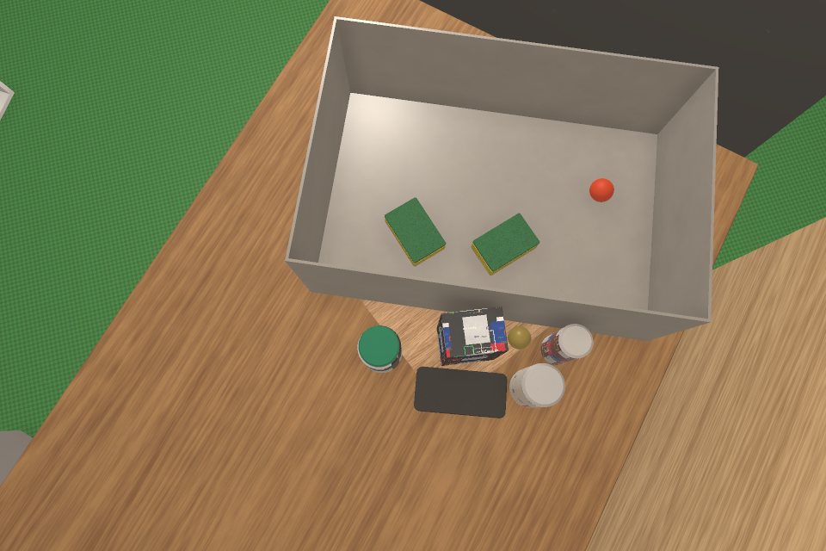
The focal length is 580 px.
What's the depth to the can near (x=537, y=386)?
34.8 in
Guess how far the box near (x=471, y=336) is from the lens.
34.0 in
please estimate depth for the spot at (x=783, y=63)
38.6 in
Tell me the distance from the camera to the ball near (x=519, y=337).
38.7 in
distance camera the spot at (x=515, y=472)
38.3 in
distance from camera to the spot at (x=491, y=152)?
43.2 in
